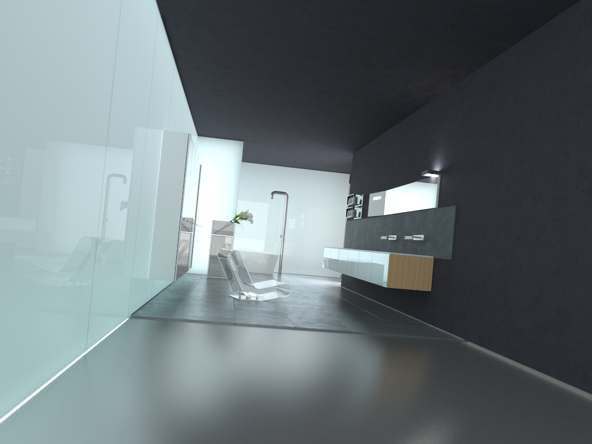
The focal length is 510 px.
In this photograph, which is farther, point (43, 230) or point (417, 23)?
point (417, 23)

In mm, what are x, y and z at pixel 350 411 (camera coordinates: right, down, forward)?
(365, 1208, 3465)

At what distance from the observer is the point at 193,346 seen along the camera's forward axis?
5055mm

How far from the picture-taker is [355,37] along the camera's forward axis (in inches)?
259

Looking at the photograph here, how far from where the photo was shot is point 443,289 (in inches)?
305

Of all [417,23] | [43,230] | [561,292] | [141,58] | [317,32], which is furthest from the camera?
[317,32]

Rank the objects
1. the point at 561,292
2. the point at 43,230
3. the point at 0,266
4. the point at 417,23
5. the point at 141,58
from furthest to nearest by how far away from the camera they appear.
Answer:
the point at 417,23, the point at 141,58, the point at 561,292, the point at 43,230, the point at 0,266

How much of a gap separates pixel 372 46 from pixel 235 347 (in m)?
4.30

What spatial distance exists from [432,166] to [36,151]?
22.6 feet

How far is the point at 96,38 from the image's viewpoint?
3.81m

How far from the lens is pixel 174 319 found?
6.46 metres

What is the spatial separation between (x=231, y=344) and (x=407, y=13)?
13.6 feet

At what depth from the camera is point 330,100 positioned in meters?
9.49

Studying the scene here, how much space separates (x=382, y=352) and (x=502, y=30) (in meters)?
3.98

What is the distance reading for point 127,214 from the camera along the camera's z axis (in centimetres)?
559

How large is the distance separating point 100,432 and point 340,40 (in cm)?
561

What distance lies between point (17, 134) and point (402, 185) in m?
8.27

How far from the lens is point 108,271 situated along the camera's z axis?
195 inches

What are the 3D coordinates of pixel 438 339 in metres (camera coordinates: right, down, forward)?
(1.92, 1.43, 6.91)

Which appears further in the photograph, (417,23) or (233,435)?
(417,23)

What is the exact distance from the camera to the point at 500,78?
6620 mm

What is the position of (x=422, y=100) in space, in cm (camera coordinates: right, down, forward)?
(222, -232, 901)

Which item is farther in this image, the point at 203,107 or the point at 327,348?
the point at 203,107
